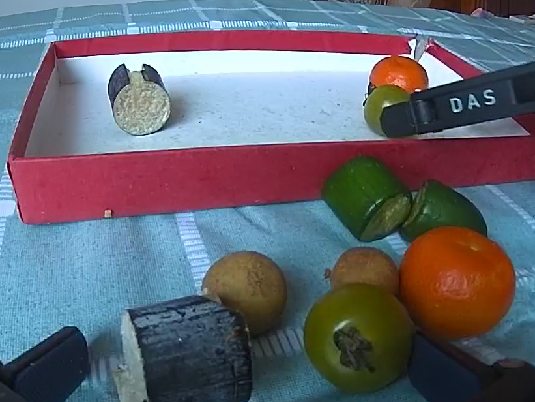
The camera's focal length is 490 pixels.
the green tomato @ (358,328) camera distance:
5.3 inches
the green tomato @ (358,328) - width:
1.3 inches
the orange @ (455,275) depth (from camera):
6.2 inches
